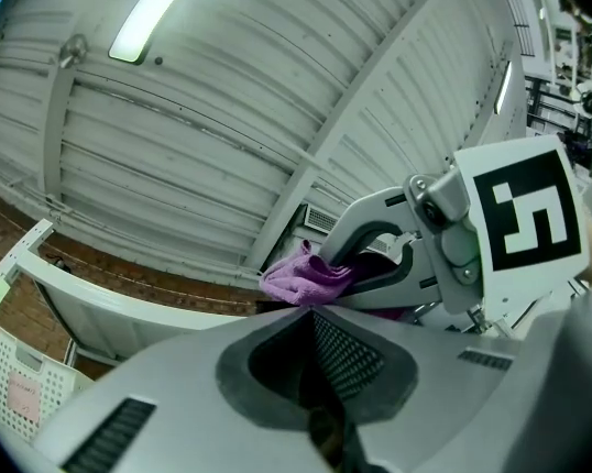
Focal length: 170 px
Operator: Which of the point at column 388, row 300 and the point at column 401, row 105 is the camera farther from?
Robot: The point at column 401, row 105
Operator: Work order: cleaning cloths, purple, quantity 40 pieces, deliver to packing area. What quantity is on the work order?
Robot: 40 pieces
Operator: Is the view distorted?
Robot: Yes, it has a wide-angle, fisheye look that bends straight lines.
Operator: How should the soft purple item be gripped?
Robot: Pinch a fold of it firmly, since the fabric is soft and gives way easily.
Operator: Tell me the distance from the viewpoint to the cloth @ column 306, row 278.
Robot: Approximately 0.126 metres
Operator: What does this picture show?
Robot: A robotic gripper with a black and white square marker is beside a bunched purple cloth, under a white ribbed ceiling, with a brick wall and a pale plastic basket to the left.
